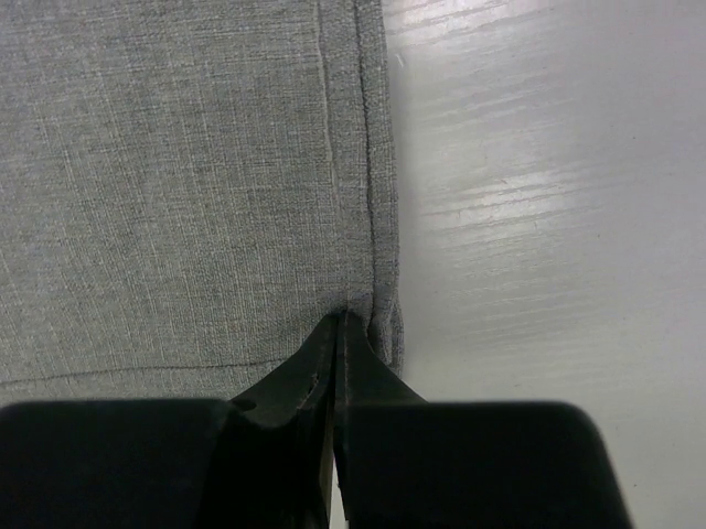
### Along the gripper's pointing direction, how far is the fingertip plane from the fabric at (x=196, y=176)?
2.4 cm.

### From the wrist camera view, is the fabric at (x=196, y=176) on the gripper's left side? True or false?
True.

